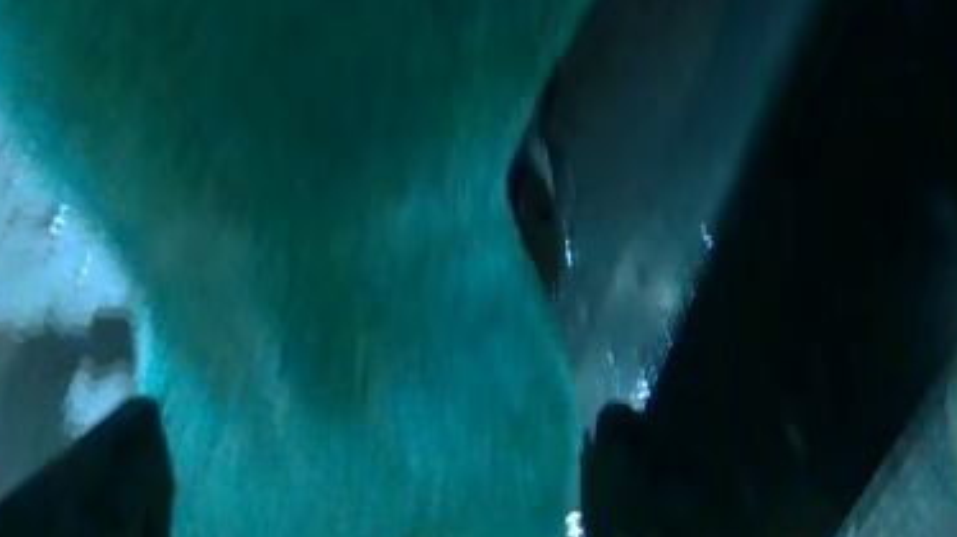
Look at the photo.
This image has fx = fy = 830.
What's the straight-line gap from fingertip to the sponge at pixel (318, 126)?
I'd put it at 3.7 centimeters.

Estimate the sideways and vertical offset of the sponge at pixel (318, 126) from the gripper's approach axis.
Go 0.5 centimeters left and 3.5 centimeters up.

